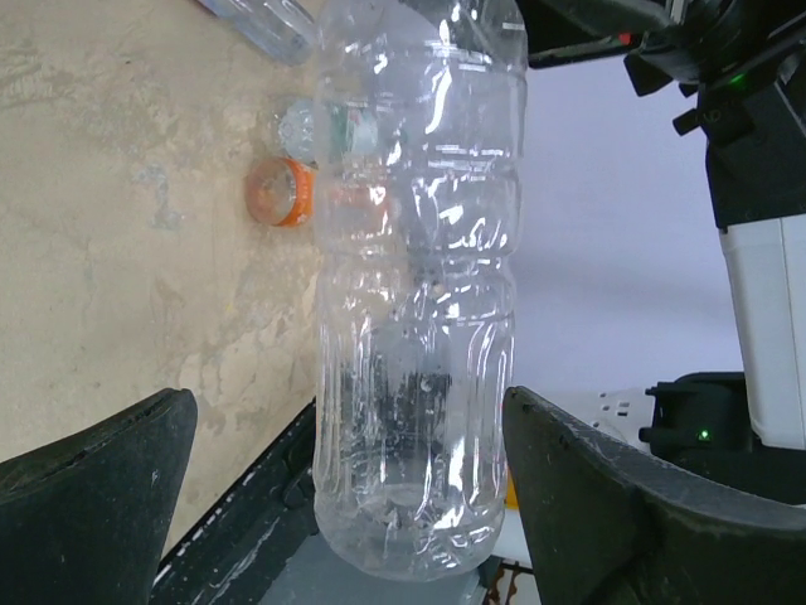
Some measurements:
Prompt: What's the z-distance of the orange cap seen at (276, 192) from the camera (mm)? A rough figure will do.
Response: 510

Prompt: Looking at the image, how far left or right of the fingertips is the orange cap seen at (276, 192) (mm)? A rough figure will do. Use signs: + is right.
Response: -84

